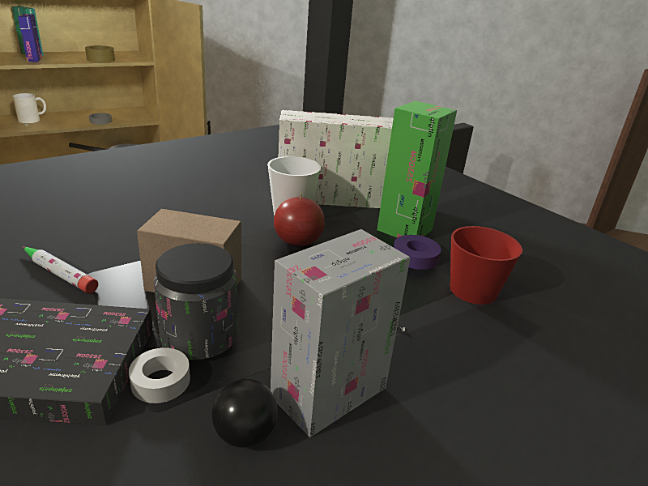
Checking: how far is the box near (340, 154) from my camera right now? 84.1 centimetres.
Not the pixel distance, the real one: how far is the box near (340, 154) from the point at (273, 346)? 45.7 centimetres.
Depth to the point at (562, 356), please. 58.2 centimetres.
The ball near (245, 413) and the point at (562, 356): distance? 37.9 centimetres.
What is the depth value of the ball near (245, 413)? 41.3 centimetres.
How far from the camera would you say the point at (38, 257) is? 64.7 centimetres.
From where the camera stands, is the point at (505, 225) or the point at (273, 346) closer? The point at (273, 346).
